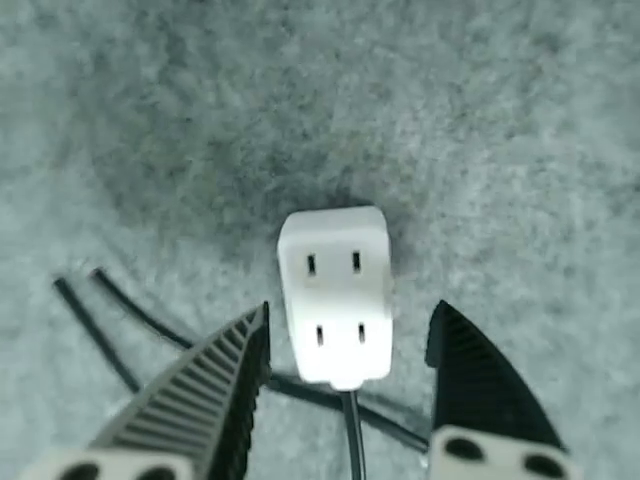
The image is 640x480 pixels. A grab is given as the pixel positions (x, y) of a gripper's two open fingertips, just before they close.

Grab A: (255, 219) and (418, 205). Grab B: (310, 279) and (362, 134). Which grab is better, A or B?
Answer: A

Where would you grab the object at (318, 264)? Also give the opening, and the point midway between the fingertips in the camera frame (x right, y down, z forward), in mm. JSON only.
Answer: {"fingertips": [[261, 293], [429, 288]], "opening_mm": 52, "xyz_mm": [8, 16, 139]}

